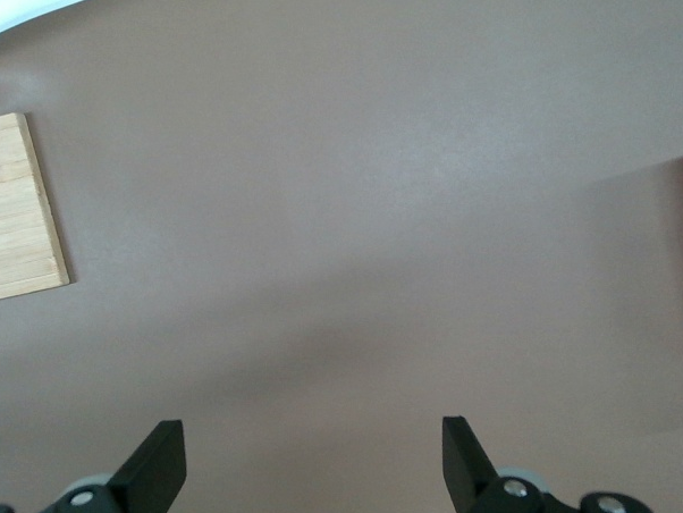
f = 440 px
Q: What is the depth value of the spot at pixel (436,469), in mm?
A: 587mm
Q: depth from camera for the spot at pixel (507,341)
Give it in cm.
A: 56.0cm
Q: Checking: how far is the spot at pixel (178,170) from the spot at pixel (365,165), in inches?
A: 9.7in
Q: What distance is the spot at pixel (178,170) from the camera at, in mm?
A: 581mm
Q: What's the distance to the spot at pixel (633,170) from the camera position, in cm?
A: 52.4cm
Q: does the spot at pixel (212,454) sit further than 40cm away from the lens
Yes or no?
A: Yes
